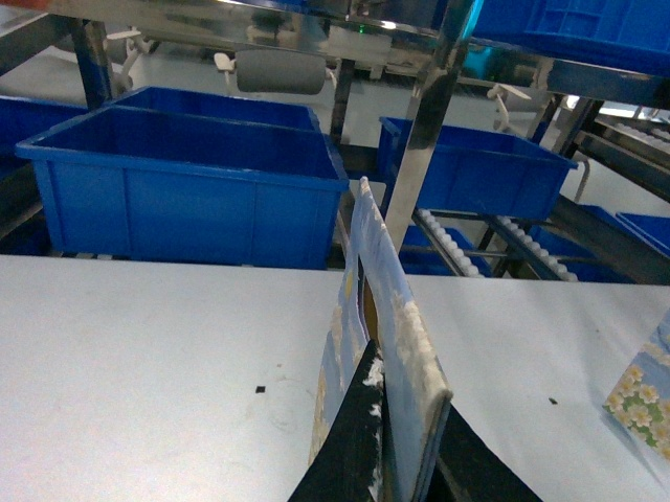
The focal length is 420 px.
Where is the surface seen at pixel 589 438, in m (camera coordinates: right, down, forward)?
(0.297, 0.218, 0.517)

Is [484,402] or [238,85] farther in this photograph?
[238,85]

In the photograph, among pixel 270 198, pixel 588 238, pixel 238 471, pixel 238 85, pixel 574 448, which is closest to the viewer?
pixel 238 471

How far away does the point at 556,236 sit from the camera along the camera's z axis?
122.6 centimetres

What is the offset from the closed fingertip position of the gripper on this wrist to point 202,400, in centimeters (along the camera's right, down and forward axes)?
(-16.7, 12.9, 36.0)

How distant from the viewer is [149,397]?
45.2 centimetres

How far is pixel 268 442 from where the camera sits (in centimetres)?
43.7

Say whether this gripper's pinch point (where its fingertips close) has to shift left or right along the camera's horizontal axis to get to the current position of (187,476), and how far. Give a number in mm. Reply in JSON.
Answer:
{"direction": "left", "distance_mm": 161}

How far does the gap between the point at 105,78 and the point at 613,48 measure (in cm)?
109.4

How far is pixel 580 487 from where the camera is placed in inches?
18.44

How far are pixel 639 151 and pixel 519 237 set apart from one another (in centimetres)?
40.5

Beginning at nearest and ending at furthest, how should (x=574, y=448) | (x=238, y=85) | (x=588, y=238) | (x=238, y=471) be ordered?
(x=238, y=471)
(x=574, y=448)
(x=588, y=238)
(x=238, y=85)

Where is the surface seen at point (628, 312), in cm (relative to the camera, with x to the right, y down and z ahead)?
(48.1, 8.6, 72.1)

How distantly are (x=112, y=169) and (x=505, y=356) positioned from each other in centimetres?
61.5

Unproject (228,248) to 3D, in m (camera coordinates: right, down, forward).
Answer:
(-0.192, -0.022, 0.682)

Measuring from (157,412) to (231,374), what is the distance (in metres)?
0.086

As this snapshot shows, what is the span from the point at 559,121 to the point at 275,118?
823 mm

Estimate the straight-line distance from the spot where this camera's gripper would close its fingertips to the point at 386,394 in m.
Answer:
0.019

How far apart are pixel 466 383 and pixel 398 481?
508 millimetres

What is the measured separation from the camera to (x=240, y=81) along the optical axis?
1.601m

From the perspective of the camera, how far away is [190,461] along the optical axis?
411mm

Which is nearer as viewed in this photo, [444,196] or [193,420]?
[193,420]

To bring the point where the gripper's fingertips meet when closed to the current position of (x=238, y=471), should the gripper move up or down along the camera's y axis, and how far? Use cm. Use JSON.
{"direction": "down", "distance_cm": 18.3}

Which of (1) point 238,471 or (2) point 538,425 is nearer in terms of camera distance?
(1) point 238,471

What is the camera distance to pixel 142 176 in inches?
23.68

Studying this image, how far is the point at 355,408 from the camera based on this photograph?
73 mm

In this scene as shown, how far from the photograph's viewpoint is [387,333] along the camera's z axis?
9.4 centimetres
